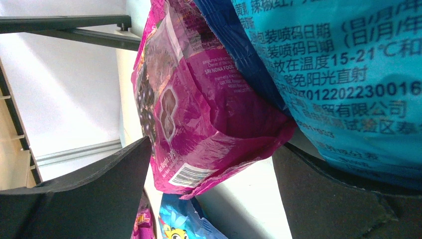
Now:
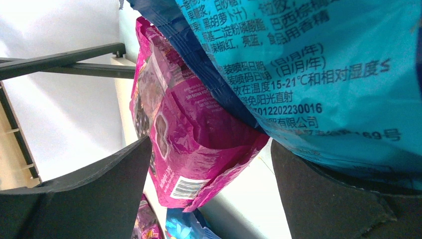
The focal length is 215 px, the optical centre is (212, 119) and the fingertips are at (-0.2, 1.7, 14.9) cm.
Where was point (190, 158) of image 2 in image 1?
[201, 145]
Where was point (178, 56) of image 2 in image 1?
[199, 20]
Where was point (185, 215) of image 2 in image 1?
[181, 203]
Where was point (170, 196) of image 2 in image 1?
[169, 182]
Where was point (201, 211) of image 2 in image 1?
[198, 199]
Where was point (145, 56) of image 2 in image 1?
[156, 20]
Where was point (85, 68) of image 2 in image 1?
[86, 35]
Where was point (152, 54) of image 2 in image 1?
[166, 15]
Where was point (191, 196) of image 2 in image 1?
[192, 185]
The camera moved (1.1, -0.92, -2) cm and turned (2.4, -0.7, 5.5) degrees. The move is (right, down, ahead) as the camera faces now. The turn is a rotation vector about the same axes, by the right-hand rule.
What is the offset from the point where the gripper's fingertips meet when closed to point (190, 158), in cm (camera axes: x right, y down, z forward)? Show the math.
In image 1: (201, 145)
Lens distortion: small
With the camera's turn undone = (201, 145) rotated by (-2.4, 0.7, -5.5) degrees = (207, 155)
Parallax in x = 207 − 190 = 17 px
Pixels from centre = 207 − 212 = -5 px
Depth = (focal length × move right − pixels from centre × move ahead) ÷ parallax = (215 × 1.1 − (-5) × (-2)) ÷ 17 = (236.5 − 10) ÷ 17 = 226.5 ÷ 17 = 13.3 cm
Right of the camera = (x − centre x) × depth ÷ focal length = (190 − 212) × 13.3 ÷ 215 = -1.4 cm
Down from the camera = (y − centre y) × depth ÷ focal length = (158 − 119) × 13.3 ÷ 215 = 2.4 cm
Offset = (right, down, depth) − fingertips = (-1.4, 2.4, 13.3) − (-0.2, 1.7, 14.9) = (-1.2, 0.7, -1.6) cm
If I closed now, would that point be between the fingertips? yes
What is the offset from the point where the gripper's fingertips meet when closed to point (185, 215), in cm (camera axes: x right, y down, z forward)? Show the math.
In image 1: (181, 203)
Lens distortion: small
With the camera's turn undone = (181, 203) rotated by (-2.4, 0.7, -5.5) degrees = (192, 216)
Parallax in x = 192 − 185 = 7 px, too small to triangulate
Depth ≈ 26.4 cm
Right of the camera = (x − centre x) × depth ÷ focal length = (185 − 212) × 26.4 ÷ 215 = -3.3 cm
Down from the camera = (y − centre y) × depth ÷ focal length = (215 − 119) × 26.4 ÷ 215 = 11.8 cm
Offset = (right, down, depth) − fingertips = (-3.3, 11.8, 26.4) − (-0.2, 1.7, 14.9) = (-3.1, 10.1, 11.5) cm
If I closed now, would that point be between the fingertips? no
